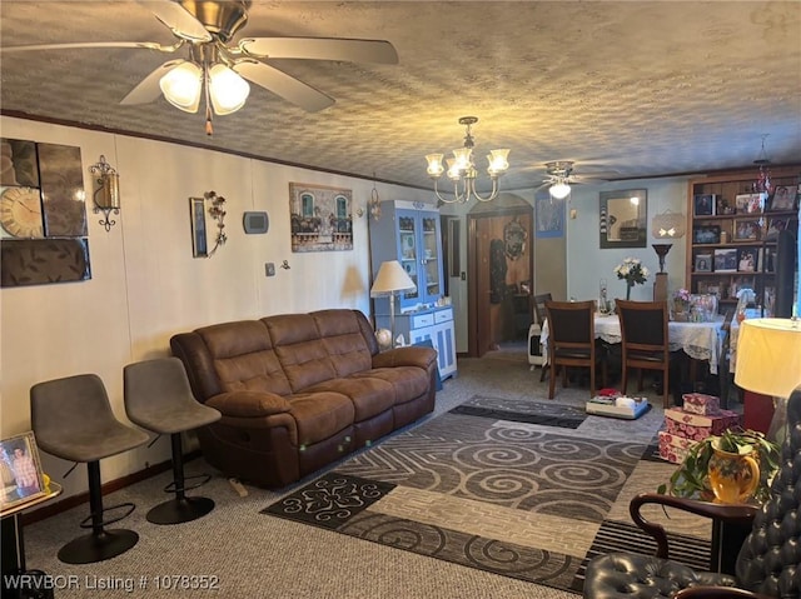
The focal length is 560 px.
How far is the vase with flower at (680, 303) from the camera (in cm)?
529.3
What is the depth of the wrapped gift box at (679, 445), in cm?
374.2
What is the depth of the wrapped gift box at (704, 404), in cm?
371.9
